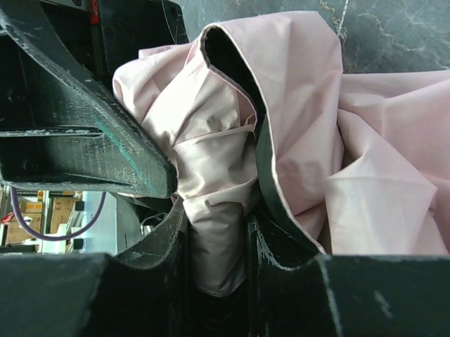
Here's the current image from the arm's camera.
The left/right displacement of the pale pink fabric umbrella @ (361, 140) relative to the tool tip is 5.4 cm right.
